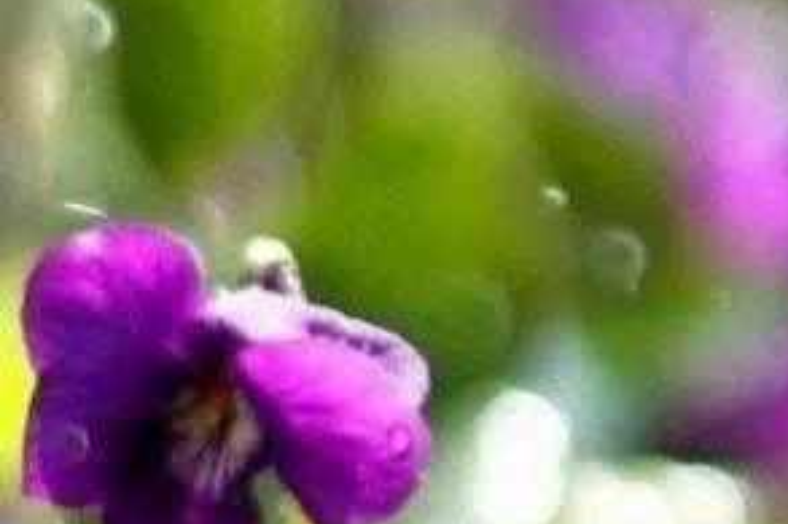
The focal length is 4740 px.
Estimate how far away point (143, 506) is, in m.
0.231
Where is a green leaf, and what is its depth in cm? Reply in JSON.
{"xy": [431, 202], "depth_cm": 32.6}
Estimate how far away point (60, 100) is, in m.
0.332
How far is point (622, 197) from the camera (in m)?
0.340
